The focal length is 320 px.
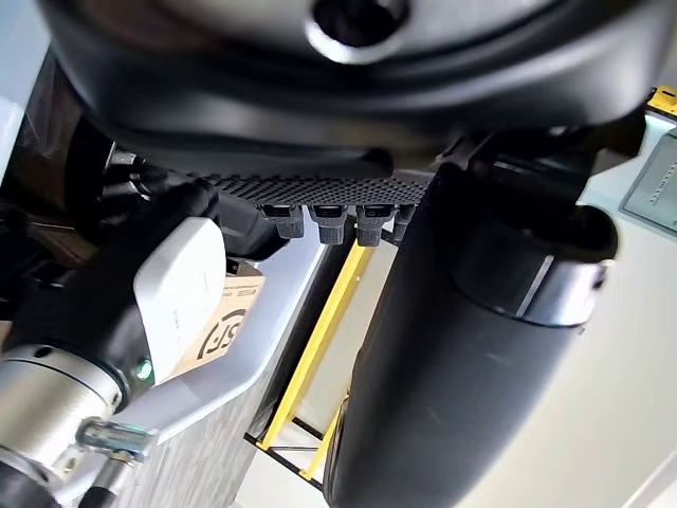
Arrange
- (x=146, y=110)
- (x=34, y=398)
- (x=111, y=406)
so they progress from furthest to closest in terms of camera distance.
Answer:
(x=111, y=406)
(x=34, y=398)
(x=146, y=110)

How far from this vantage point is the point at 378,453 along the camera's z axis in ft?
0.248

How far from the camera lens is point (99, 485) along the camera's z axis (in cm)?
14.8

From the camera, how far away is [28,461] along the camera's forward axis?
0.127 meters

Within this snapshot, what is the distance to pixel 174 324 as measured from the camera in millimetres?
190

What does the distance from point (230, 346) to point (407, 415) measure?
465 millimetres

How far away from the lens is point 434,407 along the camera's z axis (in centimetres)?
6.4

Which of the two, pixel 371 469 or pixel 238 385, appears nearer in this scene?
pixel 371 469

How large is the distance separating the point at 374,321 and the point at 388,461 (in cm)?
3.3

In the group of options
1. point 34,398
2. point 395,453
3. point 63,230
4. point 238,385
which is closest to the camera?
point 395,453

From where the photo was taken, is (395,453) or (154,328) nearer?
(395,453)

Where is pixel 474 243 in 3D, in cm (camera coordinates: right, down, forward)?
(1.9, -0.3, 5.1)

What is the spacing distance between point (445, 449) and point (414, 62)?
0.239 feet

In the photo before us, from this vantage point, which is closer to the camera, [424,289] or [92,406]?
[424,289]

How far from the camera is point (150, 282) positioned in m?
0.172

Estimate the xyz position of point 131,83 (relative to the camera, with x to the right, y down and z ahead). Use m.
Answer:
(-0.031, -0.026, 0.045)

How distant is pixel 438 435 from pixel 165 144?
0.250ft

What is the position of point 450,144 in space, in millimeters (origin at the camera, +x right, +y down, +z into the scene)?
(16, -21, 54)

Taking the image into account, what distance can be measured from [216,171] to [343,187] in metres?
0.039

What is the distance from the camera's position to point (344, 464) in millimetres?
87

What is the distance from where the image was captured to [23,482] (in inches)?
4.97

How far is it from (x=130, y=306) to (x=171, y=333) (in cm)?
3.3

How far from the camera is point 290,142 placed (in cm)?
5.3
